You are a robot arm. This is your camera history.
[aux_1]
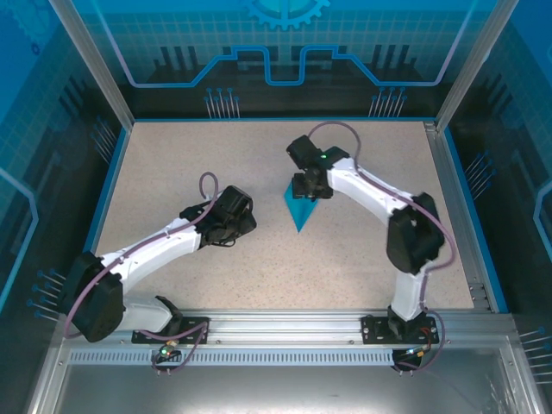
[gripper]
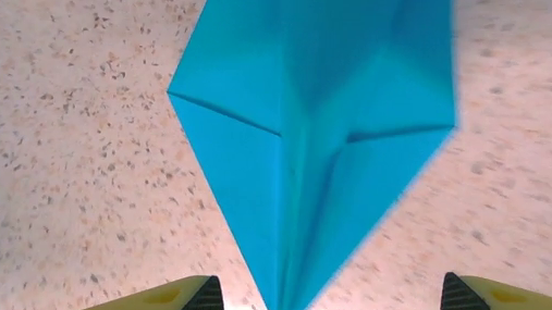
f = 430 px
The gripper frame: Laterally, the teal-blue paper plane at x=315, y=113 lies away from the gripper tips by 0.7 centimetres to the left.
